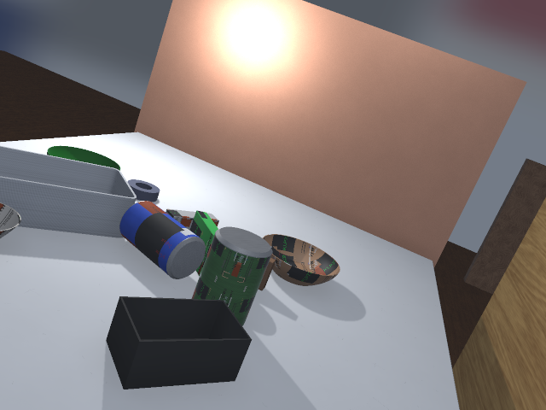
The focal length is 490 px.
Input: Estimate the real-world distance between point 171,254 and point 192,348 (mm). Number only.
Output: 200
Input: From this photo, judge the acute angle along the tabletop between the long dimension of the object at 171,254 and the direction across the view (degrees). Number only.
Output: 40
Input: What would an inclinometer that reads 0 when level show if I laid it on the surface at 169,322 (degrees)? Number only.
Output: 90
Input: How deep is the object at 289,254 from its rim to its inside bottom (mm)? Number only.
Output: 33
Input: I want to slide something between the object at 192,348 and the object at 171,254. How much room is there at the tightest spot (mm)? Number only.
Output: 119
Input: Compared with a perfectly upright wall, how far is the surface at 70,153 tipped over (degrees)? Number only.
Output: 14
